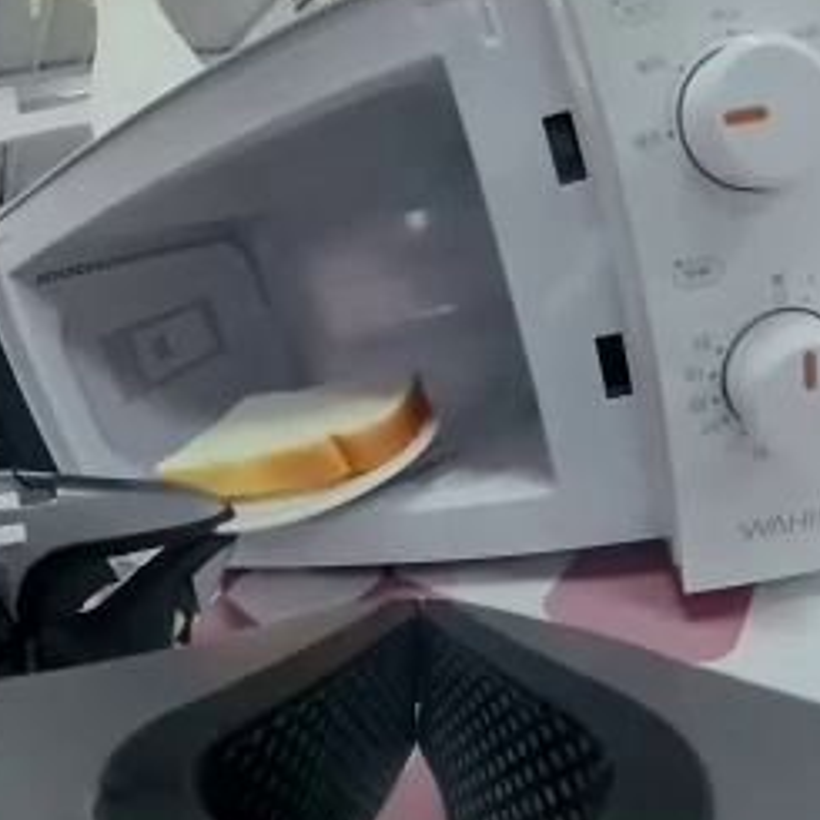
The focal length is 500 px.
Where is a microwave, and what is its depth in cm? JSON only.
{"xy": [570, 175], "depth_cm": 15.9}
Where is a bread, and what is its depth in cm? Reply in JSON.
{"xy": [316, 436], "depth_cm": 22.8}
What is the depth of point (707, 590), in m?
0.179
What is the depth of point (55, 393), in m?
0.268
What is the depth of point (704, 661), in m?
0.150
